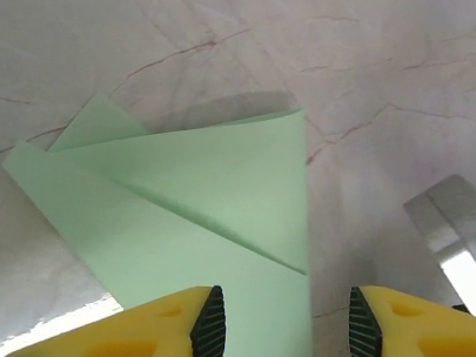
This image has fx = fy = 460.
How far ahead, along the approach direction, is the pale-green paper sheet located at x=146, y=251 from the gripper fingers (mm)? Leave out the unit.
30
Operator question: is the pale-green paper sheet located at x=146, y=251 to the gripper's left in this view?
Yep.
